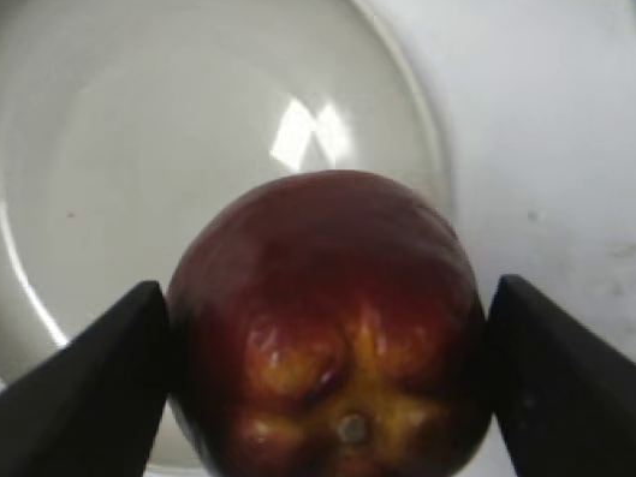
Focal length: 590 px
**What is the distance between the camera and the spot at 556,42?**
approx. 19.7 centimetres

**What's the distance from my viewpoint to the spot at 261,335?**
approx. 9.5 centimetres

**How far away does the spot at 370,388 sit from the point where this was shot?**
approx. 9.5 centimetres

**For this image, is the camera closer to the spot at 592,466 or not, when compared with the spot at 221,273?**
yes

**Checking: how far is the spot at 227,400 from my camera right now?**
approx. 9.7 centimetres

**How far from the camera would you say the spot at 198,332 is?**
approx. 10.5 centimetres

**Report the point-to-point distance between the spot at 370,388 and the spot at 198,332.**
approx. 3.2 centimetres

